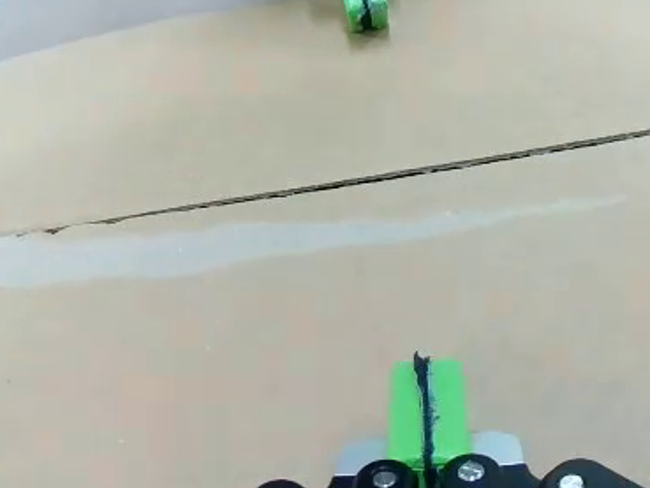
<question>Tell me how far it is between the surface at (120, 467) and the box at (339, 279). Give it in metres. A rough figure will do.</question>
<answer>About 0.08 m, straight-line.</answer>
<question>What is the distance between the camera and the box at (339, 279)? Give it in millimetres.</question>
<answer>Roughly 174 mm.</answer>
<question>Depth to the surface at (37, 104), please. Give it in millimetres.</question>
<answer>249 mm, roughly.</answer>
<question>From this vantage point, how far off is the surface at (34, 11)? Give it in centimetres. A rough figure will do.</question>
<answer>Close to 53 cm.</answer>
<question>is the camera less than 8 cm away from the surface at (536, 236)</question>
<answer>No.</answer>
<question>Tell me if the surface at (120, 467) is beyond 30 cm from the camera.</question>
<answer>No.</answer>
